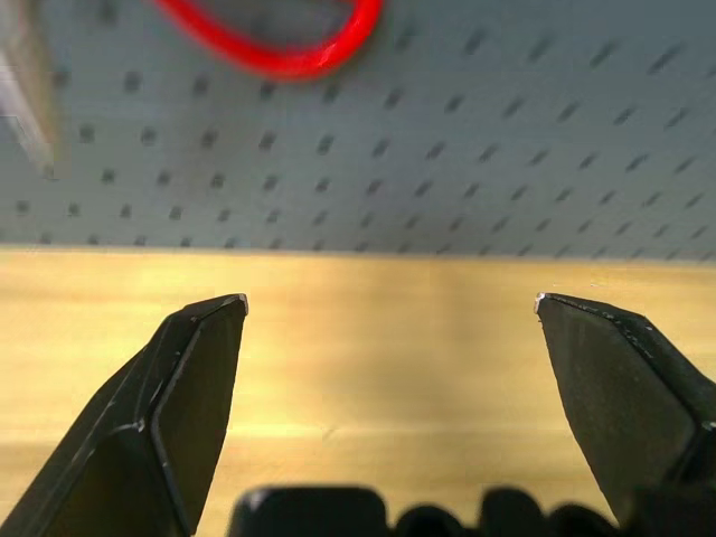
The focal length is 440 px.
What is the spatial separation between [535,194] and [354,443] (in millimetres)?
145

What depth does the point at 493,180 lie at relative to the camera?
0.668 feet

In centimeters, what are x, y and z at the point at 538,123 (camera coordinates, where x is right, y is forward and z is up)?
(7.3, 17.7, 6.0)

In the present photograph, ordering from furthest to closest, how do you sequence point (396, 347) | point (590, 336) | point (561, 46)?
point (396, 347)
point (561, 46)
point (590, 336)

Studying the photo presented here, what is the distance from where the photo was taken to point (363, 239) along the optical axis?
0.778 feet

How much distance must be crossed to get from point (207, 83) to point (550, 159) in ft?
0.47

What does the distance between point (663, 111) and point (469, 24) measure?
3.66 inches

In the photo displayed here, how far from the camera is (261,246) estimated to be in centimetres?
24.2

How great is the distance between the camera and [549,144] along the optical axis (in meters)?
0.19

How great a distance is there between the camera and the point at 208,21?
0.13 metres

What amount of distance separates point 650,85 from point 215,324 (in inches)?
7.04

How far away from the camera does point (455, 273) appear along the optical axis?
25.2 cm

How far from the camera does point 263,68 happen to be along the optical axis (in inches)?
5.52

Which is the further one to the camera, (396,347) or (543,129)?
(396,347)

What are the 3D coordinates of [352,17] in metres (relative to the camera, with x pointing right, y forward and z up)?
(-0.002, 0.135, 0.078)

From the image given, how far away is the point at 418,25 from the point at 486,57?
2.7 centimetres

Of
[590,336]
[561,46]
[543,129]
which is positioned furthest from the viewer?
[543,129]

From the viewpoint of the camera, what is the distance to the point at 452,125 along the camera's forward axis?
17.7 centimetres

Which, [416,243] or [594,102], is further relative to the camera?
[416,243]

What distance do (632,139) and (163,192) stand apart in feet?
0.69

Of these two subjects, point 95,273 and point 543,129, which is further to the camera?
point 95,273

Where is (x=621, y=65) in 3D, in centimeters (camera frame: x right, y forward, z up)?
(9.5, 15.7, 7.4)

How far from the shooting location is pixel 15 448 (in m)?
0.18
